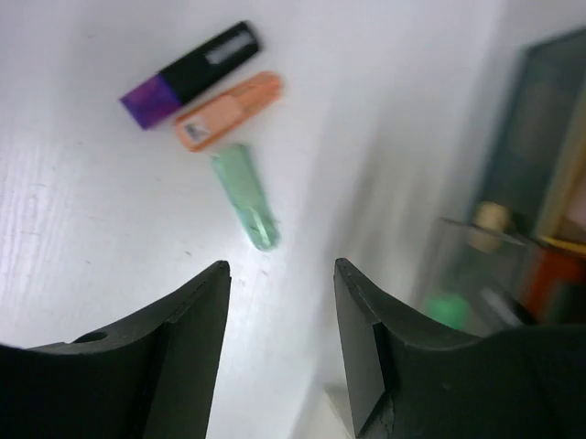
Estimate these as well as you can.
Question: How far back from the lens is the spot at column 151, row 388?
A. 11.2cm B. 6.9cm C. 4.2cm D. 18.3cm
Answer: B

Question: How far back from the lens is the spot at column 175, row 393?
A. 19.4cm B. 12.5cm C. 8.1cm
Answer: C

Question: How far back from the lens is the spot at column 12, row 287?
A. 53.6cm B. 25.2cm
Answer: B

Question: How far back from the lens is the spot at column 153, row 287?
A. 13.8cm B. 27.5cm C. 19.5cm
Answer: B

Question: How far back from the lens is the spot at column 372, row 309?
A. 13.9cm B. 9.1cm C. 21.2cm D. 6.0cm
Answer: B

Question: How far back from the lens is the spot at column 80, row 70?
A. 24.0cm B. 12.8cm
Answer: A

